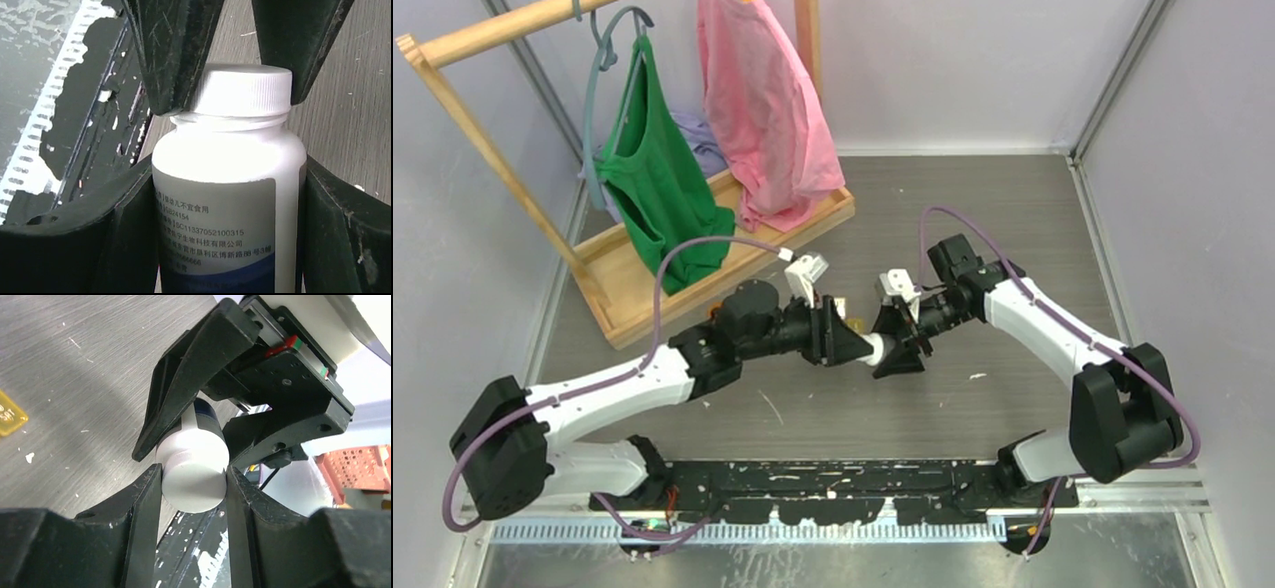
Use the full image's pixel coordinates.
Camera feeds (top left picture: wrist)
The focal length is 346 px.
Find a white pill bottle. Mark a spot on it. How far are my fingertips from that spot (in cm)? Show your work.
Where the fingertips would meet: at (230, 157), depth ≈ 14.9 cm
White pill bottle: at (223, 217), depth ≈ 9.2 cm
Forward = object depth − fingertip depth = 9.2 − 14.9 = -5.7 cm
Right of the fingertips ≈ -0.1 cm
Down from the fingertips ≈ 0.9 cm
Straight-line distance = √(forward² + right² + down²) = √((-5.7)² + (-0.1)² + 0.9²) = 5.8 cm
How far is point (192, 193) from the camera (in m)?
0.093
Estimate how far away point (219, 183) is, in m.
0.091
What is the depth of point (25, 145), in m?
0.336
